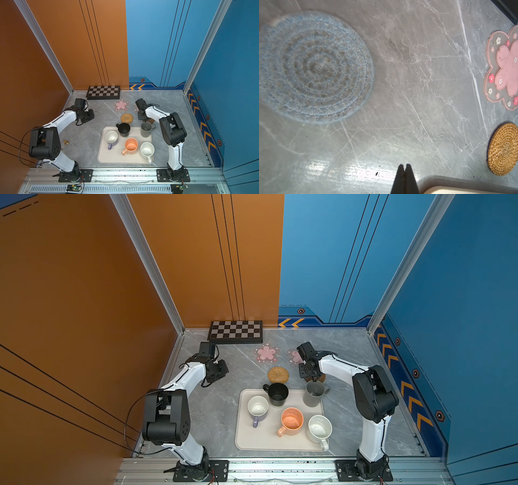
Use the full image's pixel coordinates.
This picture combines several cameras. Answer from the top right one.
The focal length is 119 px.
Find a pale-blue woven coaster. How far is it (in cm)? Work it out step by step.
Position in the image: (311, 67)
Endpoints: (292, 118), (332, 15)
Apparent size = √((332 - 292)² + (118 - 15)²) = 110 px
Real size ≈ 10.7 cm
Depth = focal length · real size / apparent size = 119 · 10.7 / 110 = 11.6 cm
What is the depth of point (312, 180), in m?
0.135
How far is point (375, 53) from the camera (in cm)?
14.4
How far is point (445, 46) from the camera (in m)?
0.178
